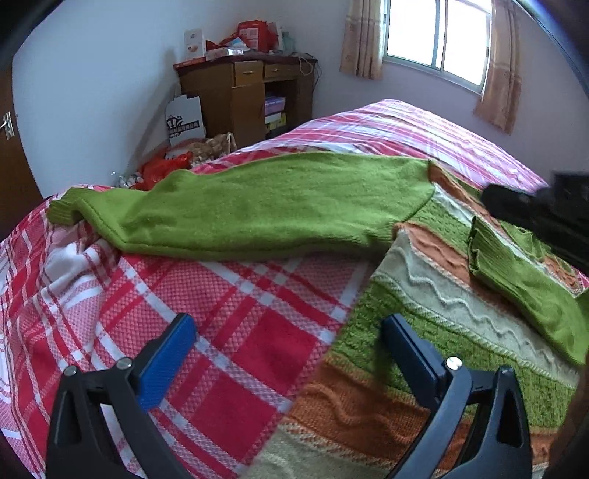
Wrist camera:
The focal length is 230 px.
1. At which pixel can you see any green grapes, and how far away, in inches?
This photo doesn't show any green grapes.
